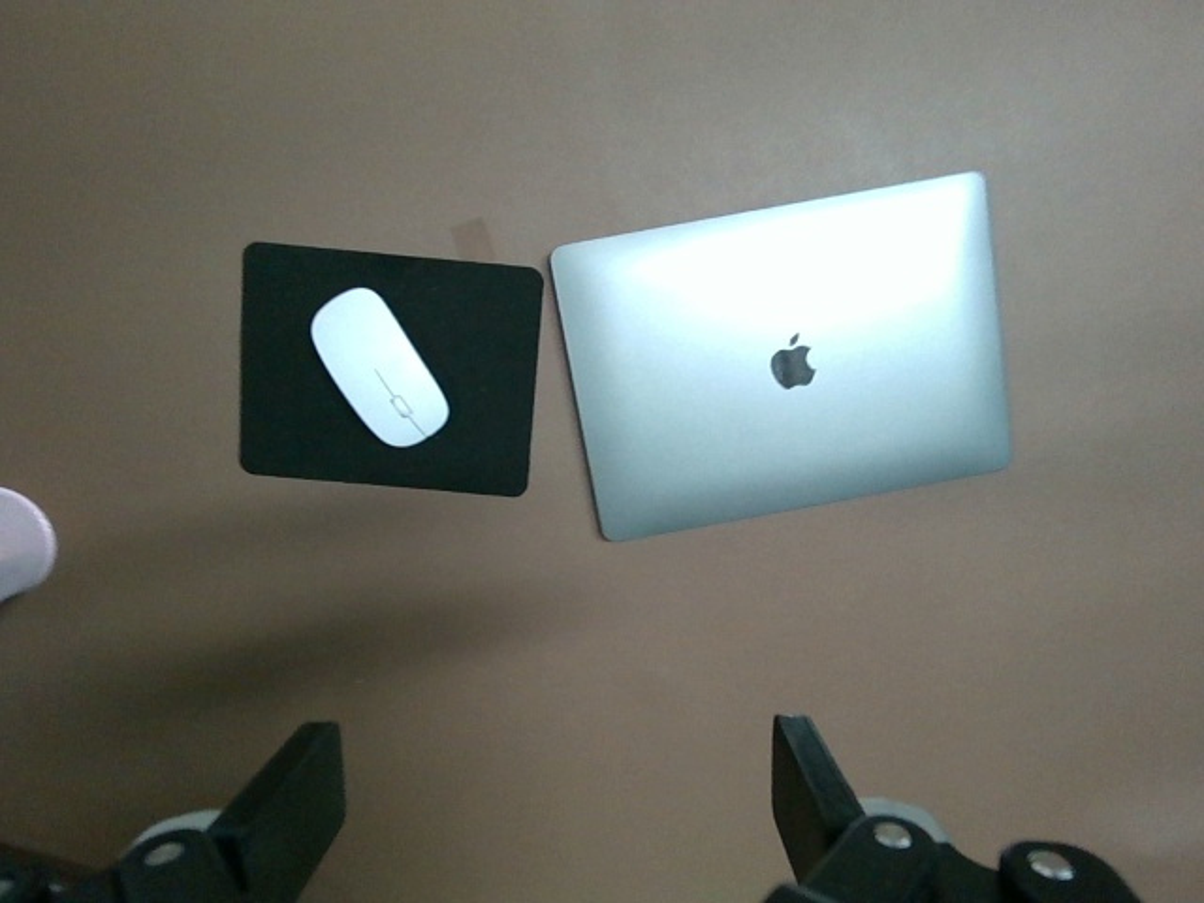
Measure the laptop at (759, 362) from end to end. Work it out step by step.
Real size ≈ 30.3 cm
Opposite edges: (576, 396), (998, 320)
Size in pixels = √((998 - 576)² + (396 - 320)²) = 429 px
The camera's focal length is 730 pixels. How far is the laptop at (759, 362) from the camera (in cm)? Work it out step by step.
Distance from the camera = focal length × real size / size in pixels = 730 × 30.3 / 429 = 51.6 cm
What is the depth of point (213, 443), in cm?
51.5
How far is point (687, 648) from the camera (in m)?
0.549
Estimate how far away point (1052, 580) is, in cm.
54.8
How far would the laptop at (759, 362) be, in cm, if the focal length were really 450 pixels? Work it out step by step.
Distance from the camera = focal length × real size / size in pixels = 450 × 30.3 / 429 = 31.8 cm
